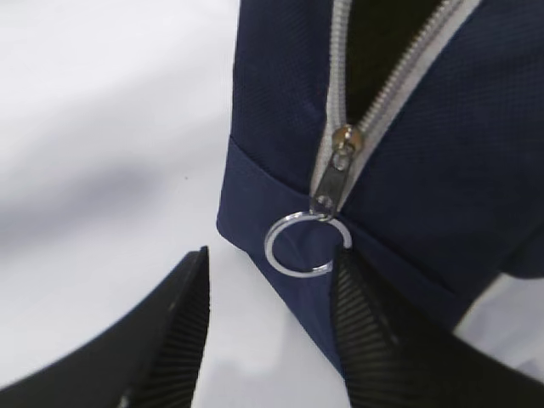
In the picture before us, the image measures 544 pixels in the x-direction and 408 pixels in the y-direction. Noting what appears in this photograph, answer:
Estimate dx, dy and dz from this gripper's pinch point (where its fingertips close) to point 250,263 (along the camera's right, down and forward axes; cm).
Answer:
(-1.3, 2.0, 13.1)

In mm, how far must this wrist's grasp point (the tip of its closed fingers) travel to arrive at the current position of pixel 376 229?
44

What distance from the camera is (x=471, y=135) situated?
103 millimetres

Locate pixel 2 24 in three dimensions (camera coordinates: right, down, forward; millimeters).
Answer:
(-289, -175, 445)

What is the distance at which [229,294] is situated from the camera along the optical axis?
239 millimetres

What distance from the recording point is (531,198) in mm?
103

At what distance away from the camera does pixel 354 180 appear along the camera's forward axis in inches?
5.40

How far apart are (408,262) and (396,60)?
68 mm

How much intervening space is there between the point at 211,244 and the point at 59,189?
0.11m

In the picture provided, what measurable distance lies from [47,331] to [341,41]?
209mm

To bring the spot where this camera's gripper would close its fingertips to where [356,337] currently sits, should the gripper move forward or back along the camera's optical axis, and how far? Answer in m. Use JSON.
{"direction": "back", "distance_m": 0.025}

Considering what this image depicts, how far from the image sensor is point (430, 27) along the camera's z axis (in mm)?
99

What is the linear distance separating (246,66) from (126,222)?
16.7 cm

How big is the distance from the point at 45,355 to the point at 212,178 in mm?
143

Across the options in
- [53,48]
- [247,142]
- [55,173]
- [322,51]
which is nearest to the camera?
[322,51]

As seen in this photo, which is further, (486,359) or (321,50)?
(321,50)

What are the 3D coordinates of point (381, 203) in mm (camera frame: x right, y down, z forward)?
(35, 5, 136)

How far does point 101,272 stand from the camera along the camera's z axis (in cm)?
24.3

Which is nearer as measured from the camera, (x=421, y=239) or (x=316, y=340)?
(x=421, y=239)

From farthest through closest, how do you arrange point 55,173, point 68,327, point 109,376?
1. point 55,173
2. point 68,327
3. point 109,376

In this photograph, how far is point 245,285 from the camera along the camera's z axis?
24.3 cm

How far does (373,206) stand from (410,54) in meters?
0.05

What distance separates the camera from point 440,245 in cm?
12.9

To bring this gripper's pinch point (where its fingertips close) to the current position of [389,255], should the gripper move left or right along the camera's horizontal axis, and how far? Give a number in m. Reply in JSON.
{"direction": "right", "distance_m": 0.041}

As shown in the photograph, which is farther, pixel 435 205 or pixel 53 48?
pixel 53 48

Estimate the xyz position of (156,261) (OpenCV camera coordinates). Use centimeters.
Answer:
(-7.0, 4.4, 25.0)

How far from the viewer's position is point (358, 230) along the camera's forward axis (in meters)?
0.15
